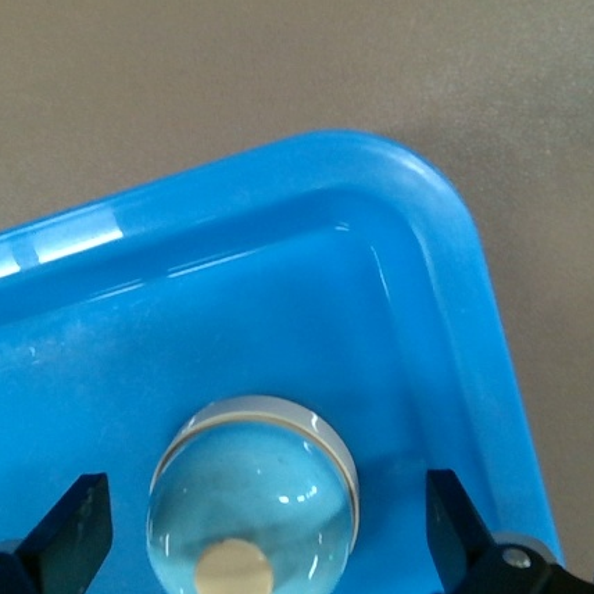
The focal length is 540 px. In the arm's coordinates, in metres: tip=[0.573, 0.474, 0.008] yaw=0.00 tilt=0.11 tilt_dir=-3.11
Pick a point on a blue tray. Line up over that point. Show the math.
Blue tray: at (307, 269)
Spot straight below the gripper: (267, 480)
Gap right in the image: about 0.012 m
Gap up in the image: about 0.064 m
Image right, in the arm's axes = (cos(yaw), sin(yaw)) = (cos(0.00), sin(0.00)) = (1.000, 0.000)
Image up, in the arm's axes = (-sin(yaw), cos(yaw)) = (0.000, 1.000)
Move = gap right * image right + gap up * image up = 0.012 * (1.000, 0.000) + 0.064 * (0.000, 1.000) = (0.012, 0.064) m
New position = tip + move = (0.573, 0.474) + (0.012, 0.064) = (0.585, 0.538) m
Distance to move = sqrt(0.012^2 + 0.064^2) = 0.065 m
Lined up before moving (within 0.02 m)? 0.065 >= 0.02, so no
